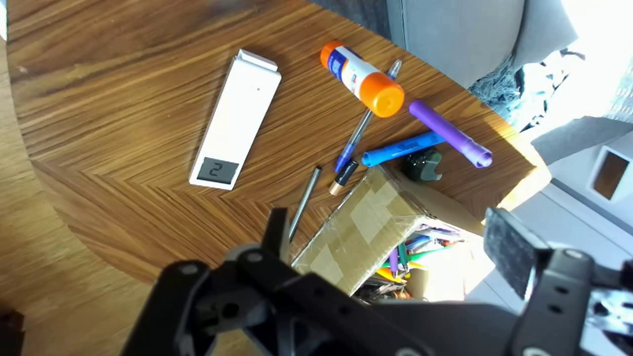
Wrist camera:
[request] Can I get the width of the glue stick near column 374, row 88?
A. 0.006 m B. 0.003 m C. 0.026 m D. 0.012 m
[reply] C
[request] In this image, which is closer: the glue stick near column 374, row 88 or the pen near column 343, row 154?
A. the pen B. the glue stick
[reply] B
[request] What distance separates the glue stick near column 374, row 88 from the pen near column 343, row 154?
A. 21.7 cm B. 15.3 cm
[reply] B
